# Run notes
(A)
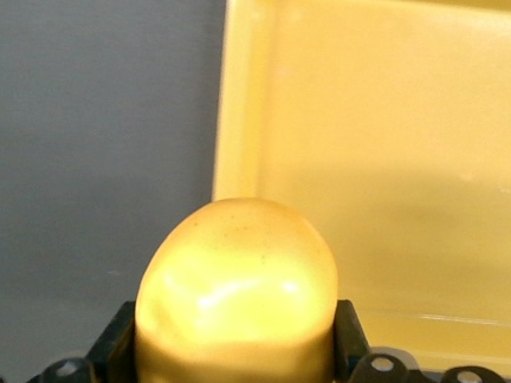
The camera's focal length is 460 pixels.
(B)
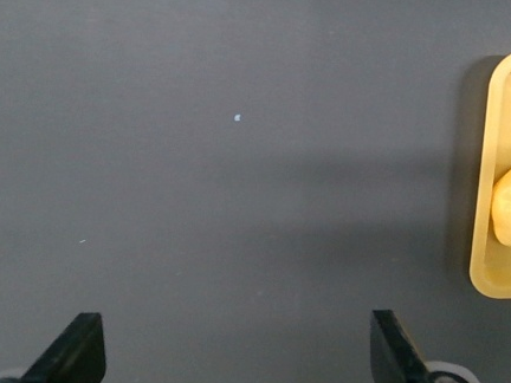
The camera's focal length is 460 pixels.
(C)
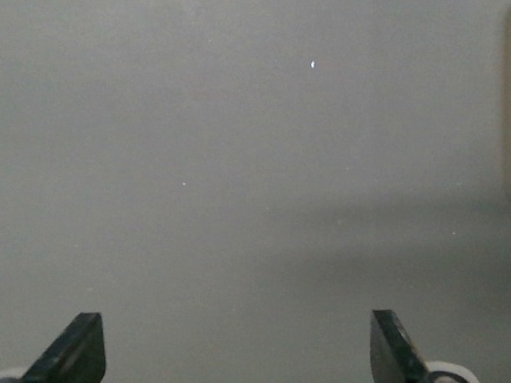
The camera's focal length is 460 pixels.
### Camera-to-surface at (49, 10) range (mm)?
around 545 millimeters

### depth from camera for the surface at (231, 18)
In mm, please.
around 535 millimeters

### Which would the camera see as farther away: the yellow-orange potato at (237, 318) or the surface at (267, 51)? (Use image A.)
the surface at (267, 51)

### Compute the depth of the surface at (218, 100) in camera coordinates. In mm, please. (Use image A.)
around 299 millimeters

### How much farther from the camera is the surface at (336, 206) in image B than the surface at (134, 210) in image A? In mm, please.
172 millimeters

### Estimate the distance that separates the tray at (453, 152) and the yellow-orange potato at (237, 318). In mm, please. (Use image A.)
around 223 millimeters

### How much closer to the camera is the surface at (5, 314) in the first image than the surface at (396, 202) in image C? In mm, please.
227 millimeters

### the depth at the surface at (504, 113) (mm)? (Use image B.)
around 463 millimeters

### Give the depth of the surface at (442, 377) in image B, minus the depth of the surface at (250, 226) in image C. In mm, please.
-487 millimeters

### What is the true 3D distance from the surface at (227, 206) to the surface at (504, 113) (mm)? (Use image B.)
around 305 millimeters

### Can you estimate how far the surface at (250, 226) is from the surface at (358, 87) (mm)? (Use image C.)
around 220 millimeters

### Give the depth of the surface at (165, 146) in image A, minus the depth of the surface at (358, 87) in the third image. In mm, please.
-237 millimeters

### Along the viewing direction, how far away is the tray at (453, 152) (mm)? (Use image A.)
around 298 millimeters

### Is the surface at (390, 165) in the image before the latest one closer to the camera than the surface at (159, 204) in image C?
yes

